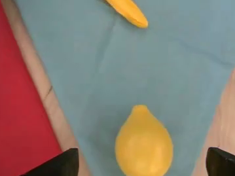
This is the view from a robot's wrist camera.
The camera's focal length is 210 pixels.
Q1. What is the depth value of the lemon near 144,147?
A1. It's about 14.9cm away.

